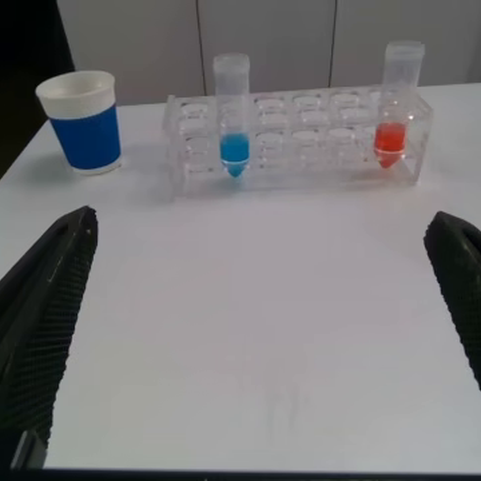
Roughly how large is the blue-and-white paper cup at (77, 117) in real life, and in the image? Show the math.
True span ≈ 10.8 cm
Edge pixels: (74, 73), (82, 173)
Span in pixels = √((82 - 74)² + (173 - 73)²) = 100 px
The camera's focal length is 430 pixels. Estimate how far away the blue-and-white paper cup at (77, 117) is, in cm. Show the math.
Distance from the camera = focal length · true span / span in pixels = 430 · 10.8 / 100 = 46.4 cm
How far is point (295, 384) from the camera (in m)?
0.259
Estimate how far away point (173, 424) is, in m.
0.245
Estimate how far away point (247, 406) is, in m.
0.249
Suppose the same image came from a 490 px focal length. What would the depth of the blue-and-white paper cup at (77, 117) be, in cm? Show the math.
Distance from the camera = focal length · true span / span in pixels = 490 · 10.8 / 100 = 52.9 cm
